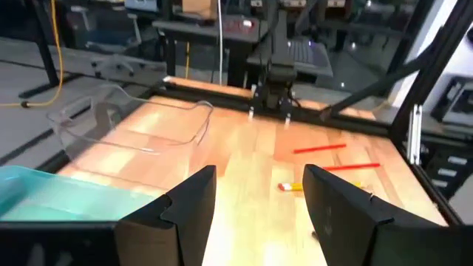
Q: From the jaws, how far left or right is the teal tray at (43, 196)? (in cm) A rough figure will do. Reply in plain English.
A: The TCP must translate sideways to align with the teal tray at (43, 196), by 31 centimetres to the left.
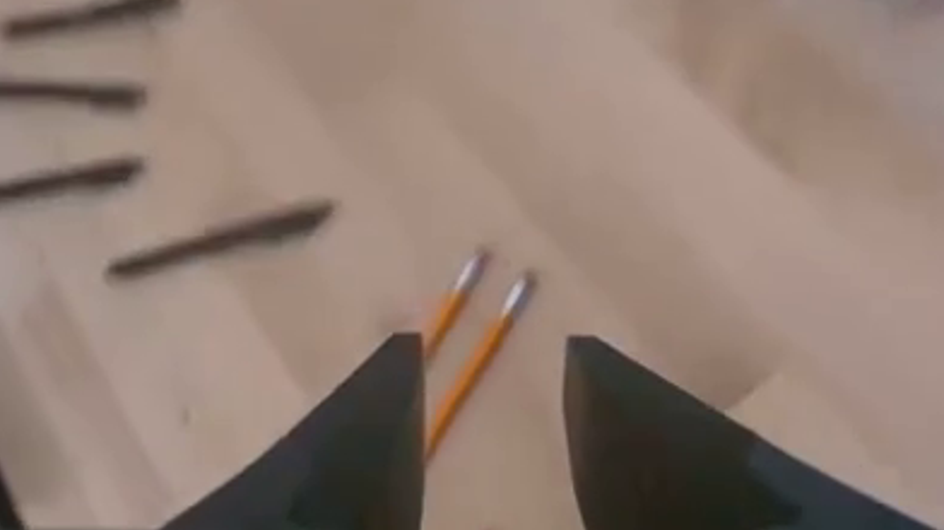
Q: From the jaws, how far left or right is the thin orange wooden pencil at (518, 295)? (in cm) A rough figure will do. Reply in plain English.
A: The TCP must translate sideways to align with the thin orange wooden pencil at (518, 295), by 3 centimetres to the right.
